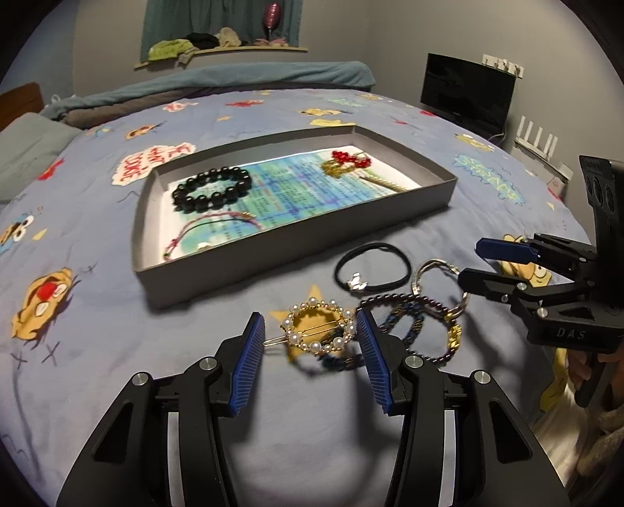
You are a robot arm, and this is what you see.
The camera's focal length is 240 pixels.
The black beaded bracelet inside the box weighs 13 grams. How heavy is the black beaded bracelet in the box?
It weighs 13 grams.
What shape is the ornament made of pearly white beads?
It is a round, open ring.
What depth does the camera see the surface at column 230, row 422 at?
4 inches
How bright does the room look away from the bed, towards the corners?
Fairly dim and shadowy
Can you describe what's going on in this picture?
Black gripper jaws with blue pads reach over a bed with a cartoon-print cover, around a pearly hair ornament. Several bracelets and a black band lie nearby, and a shallow grey box holds more jewellery. A dark screen and a curtained window are in the background.
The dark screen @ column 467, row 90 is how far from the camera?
40 inches
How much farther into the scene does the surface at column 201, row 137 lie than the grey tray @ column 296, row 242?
9 inches
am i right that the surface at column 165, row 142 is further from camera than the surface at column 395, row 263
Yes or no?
yes
